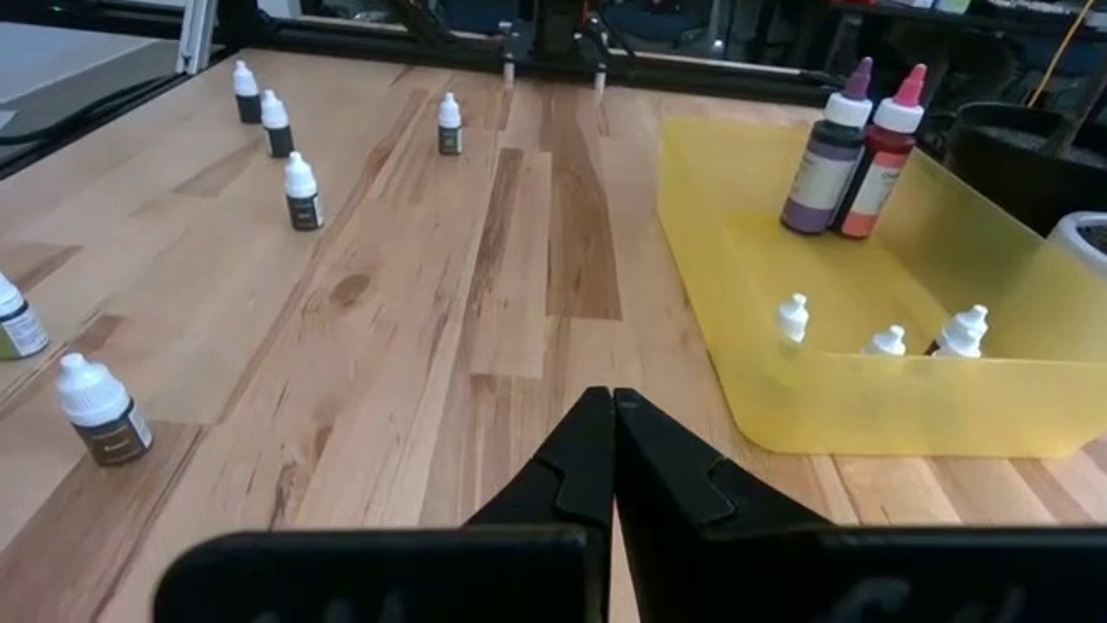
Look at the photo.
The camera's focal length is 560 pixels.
**If you were aiming the camera, would you swing it left or right to put the yellow tray at (x=824, y=398) dead centre?**
right

**Which direction, right or left, would you tug the purple bottle at (x=836, y=144) to get it nearer the middle of the image?**
left

